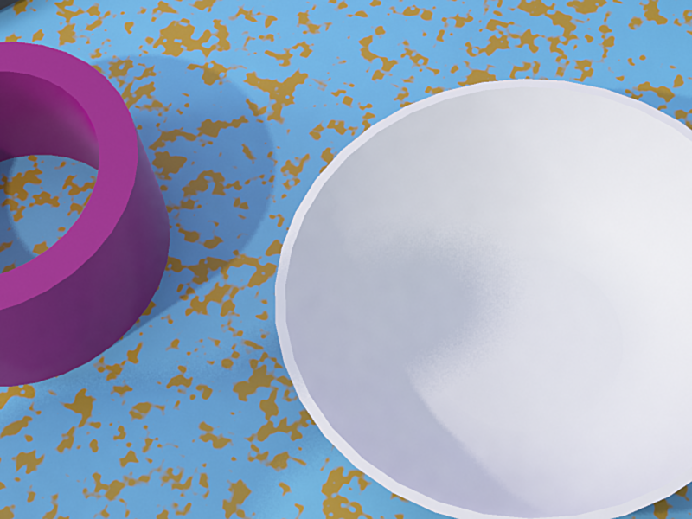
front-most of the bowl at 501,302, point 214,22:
bowl at 501,302
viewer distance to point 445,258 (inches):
17.8
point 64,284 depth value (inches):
16.3
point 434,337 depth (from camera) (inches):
17.3
